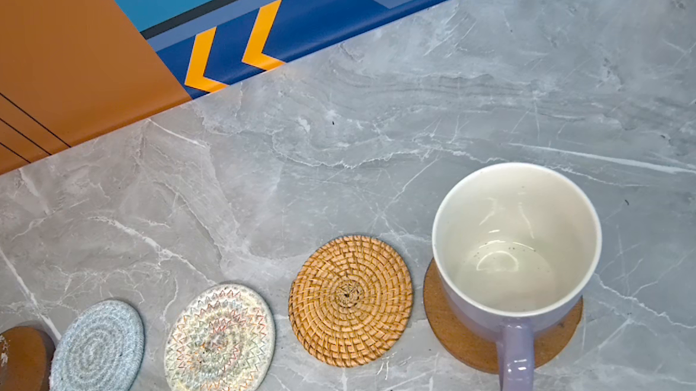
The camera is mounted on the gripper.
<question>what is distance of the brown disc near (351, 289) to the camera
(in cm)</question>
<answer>33.6 cm</answer>
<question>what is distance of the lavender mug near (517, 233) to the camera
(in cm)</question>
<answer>27.9 cm</answer>
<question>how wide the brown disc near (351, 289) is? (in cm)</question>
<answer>10.6 cm</answer>
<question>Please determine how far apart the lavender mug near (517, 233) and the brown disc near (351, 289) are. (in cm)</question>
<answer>13.6 cm</answer>
